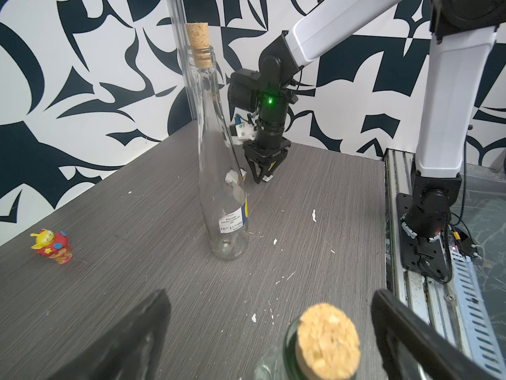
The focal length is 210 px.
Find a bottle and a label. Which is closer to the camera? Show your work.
Bottle: at (219, 164), depth ~ 29.3 cm
Label: at (232, 221), depth ~ 33.6 cm
Depths: 29.3 < 33.6
Answer: bottle
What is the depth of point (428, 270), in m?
0.37
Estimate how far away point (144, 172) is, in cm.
60.1
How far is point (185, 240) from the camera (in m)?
0.43
